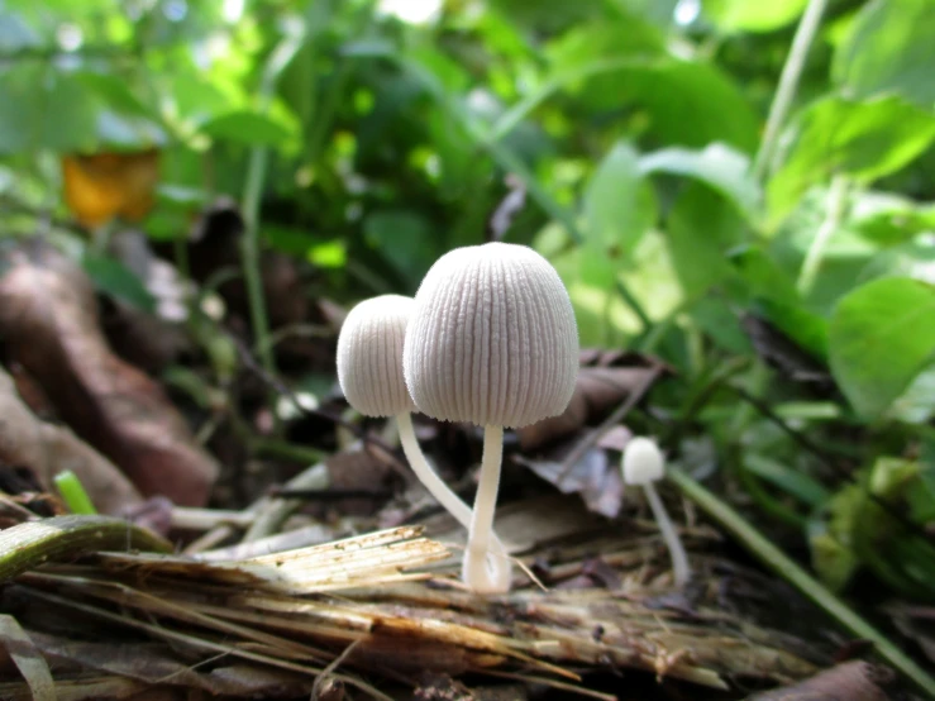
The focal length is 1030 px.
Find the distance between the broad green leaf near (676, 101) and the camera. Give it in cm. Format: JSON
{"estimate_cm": 18.7}
